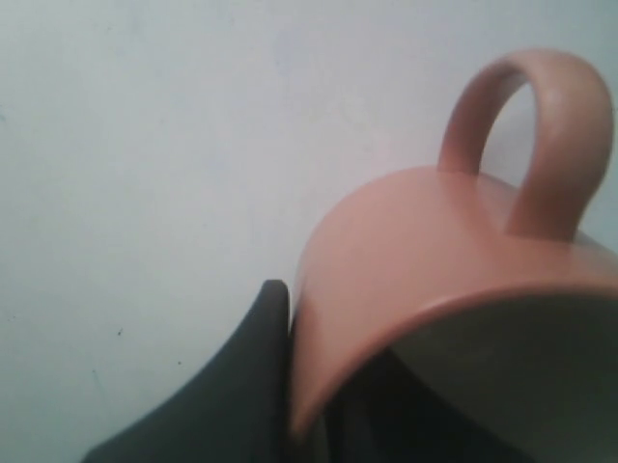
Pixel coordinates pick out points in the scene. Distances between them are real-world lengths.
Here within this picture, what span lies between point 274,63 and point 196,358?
11.1 cm

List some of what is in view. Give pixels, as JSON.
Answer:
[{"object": "thin loop handle", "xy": [555, 125]}, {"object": "pink mug", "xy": [415, 251]}]

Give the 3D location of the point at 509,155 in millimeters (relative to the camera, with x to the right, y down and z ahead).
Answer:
(67, -19, 159)

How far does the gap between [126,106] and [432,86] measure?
4.05 inches

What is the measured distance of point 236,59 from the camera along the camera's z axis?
15.9 centimetres

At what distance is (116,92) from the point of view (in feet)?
0.533

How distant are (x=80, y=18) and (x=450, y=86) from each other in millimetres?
124

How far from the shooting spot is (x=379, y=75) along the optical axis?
0.517 ft

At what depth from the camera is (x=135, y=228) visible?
171 mm

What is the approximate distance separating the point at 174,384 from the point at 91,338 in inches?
1.40

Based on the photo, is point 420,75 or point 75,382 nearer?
point 420,75

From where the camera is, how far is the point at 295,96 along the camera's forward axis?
160 millimetres

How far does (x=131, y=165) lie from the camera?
0.547 ft

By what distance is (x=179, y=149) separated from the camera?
16.5cm

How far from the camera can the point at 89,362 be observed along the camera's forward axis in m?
0.181

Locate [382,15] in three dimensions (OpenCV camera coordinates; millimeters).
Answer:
(24, -63, 154)
